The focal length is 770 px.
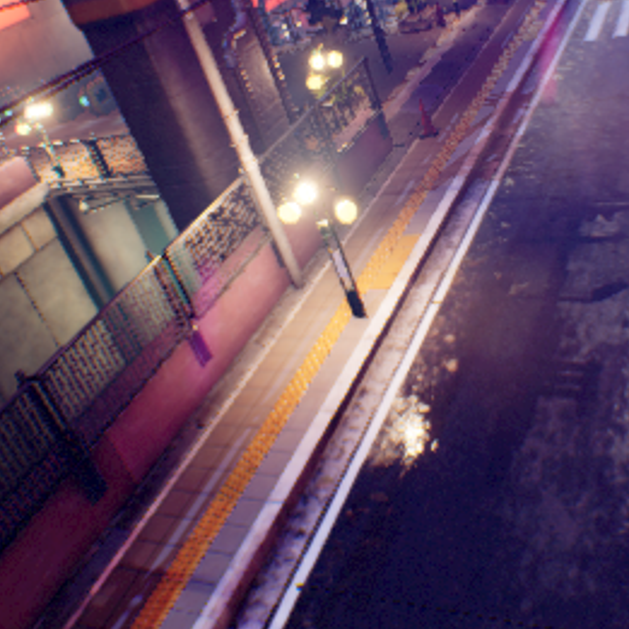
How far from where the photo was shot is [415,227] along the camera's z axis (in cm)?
1323

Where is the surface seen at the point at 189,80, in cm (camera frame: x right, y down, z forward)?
(-212, -408, 1304)

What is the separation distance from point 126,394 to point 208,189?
5.09 meters

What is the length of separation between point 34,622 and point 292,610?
283cm

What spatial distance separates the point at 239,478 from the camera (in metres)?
9.88

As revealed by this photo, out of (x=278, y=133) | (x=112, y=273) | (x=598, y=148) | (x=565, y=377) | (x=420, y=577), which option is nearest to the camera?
(x=420, y=577)

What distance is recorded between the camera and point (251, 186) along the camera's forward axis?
38.9 feet

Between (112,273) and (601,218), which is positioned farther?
(112,273)

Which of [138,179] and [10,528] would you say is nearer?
[10,528]

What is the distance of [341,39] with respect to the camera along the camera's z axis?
24.2 meters

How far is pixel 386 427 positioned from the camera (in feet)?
32.6

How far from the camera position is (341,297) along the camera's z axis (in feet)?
40.3

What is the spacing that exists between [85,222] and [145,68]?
10.2 meters

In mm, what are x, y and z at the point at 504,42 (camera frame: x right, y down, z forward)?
(5234, -7497, 19735)

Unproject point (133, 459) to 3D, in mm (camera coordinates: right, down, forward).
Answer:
(-2144, 1640, 10321)

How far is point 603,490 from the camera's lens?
8.04 metres

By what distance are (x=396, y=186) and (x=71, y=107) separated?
651 inches

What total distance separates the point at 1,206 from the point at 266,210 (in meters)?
11.6

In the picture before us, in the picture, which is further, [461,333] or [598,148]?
[598,148]

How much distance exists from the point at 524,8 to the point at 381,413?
1658 centimetres

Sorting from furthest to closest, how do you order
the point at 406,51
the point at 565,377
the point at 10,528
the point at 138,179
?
the point at 406,51
the point at 138,179
the point at 565,377
the point at 10,528

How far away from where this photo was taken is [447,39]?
2080 centimetres

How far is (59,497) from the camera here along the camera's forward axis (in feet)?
30.9
